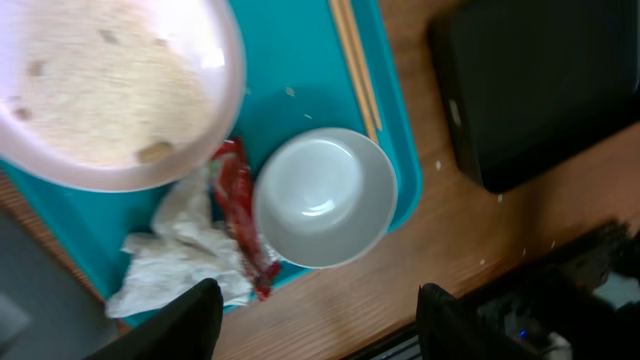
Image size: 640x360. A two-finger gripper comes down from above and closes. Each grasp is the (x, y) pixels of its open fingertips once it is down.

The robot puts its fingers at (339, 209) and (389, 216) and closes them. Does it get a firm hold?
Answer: Yes

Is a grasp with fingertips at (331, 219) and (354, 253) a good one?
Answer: Yes

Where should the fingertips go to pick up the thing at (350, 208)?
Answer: [[270, 128], [296, 162]]

